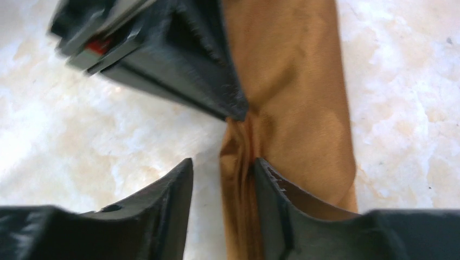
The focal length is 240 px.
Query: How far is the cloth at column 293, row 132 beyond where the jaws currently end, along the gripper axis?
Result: Approx. 1.8 cm
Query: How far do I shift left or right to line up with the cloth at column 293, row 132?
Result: Right 4.5 cm
